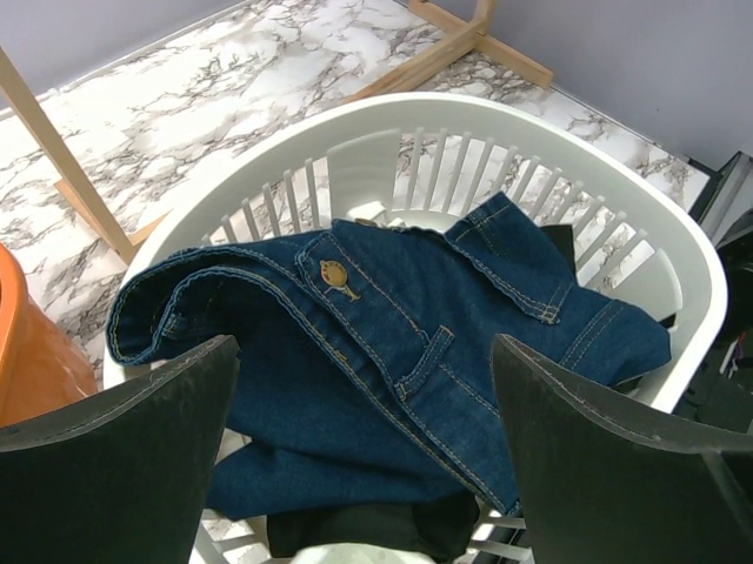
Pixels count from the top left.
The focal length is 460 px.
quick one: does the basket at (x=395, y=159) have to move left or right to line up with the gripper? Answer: left
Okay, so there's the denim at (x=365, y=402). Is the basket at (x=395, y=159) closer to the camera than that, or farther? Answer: farther
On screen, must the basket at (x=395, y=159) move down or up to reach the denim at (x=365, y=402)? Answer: down
